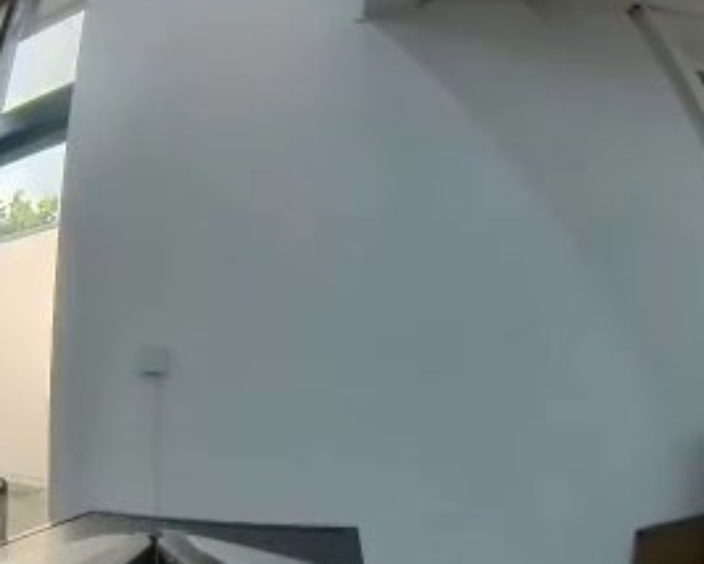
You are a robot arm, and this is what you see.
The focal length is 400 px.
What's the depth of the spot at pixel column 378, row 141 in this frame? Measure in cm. It's 127.6 cm away.
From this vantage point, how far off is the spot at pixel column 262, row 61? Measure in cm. Looks like 136.7 cm.
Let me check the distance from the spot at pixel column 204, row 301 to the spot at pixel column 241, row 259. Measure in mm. Roughly 165 mm in a straight line.
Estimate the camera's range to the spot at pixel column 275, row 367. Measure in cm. It's 105.9 cm away.
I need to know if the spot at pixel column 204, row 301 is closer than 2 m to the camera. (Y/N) Y
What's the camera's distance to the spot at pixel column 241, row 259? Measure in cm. It's about 114.2 cm away.
